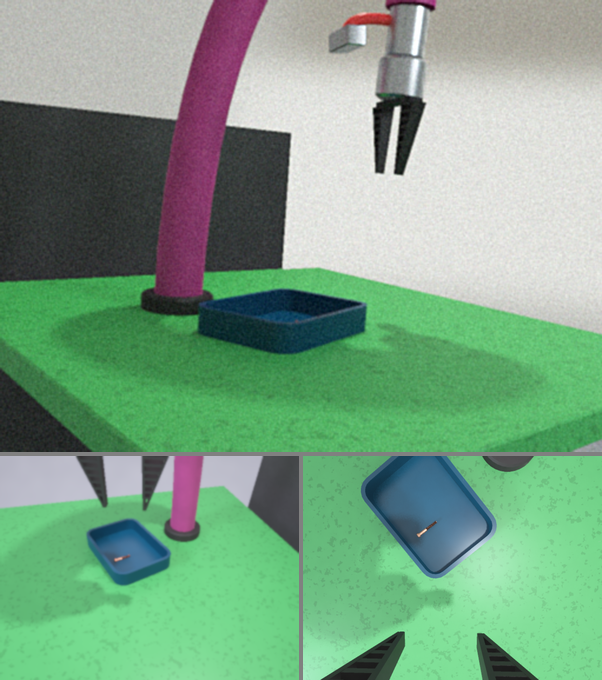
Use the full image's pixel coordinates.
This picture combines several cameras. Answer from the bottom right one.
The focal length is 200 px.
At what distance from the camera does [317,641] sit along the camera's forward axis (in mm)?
339

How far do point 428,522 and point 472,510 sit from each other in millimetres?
72

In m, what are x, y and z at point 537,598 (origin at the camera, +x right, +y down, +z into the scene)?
(0.138, 0.050, 0.329)

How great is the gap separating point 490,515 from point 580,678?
1.008 ft

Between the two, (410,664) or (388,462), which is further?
(410,664)

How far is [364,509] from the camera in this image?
323 millimetres

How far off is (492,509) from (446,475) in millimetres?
89

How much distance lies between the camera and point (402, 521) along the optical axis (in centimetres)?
32.0

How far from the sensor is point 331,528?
12.82 inches

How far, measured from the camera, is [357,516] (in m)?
0.324

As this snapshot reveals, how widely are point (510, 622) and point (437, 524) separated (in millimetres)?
198

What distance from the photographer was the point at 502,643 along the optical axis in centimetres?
33.5

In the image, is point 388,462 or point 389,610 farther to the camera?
point 389,610

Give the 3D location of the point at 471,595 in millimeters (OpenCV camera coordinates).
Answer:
(31, 45, 330)

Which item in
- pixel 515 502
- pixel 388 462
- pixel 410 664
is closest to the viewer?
pixel 388 462

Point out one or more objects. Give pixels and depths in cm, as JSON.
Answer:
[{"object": "tray", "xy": [425, 501], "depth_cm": 31.7}, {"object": "bolt", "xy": [426, 529], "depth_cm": 31.4}]

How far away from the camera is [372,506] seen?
29.2cm

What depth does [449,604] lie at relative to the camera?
331 mm
